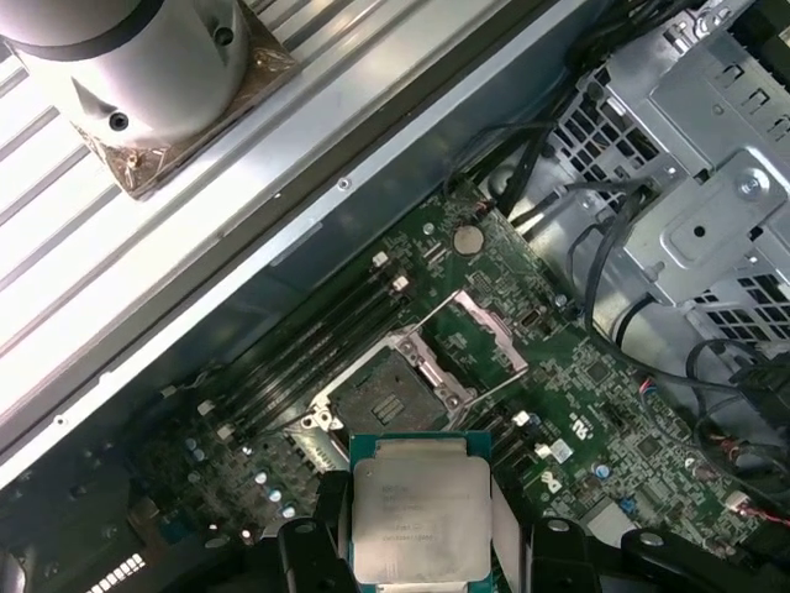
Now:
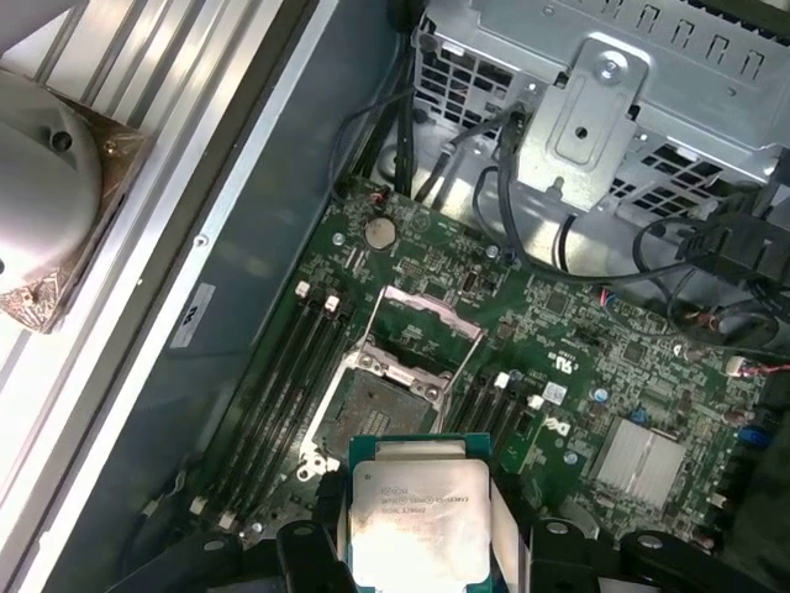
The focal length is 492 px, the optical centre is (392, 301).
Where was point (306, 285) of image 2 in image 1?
[385, 257]
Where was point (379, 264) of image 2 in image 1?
[454, 267]
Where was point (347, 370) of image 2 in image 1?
[385, 347]
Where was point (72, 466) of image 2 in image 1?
[152, 327]
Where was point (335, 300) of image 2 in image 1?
[404, 281]
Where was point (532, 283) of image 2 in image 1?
[584, 344]
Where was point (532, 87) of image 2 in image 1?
[672, 171]
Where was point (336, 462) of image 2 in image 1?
[341, 425]
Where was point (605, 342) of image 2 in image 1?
[626, 426]
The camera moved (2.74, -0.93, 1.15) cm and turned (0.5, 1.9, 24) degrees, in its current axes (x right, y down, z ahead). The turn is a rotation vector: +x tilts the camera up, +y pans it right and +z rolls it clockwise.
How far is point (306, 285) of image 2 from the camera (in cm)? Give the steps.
Same point in image 1: (385, 257)
Lens distortion: small
Corrected for the turn = (385, 257) rotated by (-0.5, -1.9, -24) degrees = (353, 271)
Parallax in x = 353 - 306 = 47 px
Pixels from centre = 353 - 392 = -39 px
Depth = (focal length * move right - pixels from centre * move ahead) / parallax = (492 * 2.74 - (-39) * 1.15) / 47 = (1348.08 - (-44.85)) / 47 = 1392.93 / 47 = 29.6 cm
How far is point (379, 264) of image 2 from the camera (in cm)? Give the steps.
Same point in image 1: (454, 267)
Lens distortion: small
Corrected for the turn = (454, 267) rotated by (-0.5, -1.9, -24) degrees = (420, 252)
Parallax in x = 420 - 379 = 41 px
Pixels from centre = 420 - 392 = 28 px
Depth = (focal length * move right - pixels from centre * move ahead) / parallax = (492 * 2.74 - 28 * 1.15) / 41 = (1348.08 - 32.2) / 41 = 1315.88 / 41 = 32.1 cm
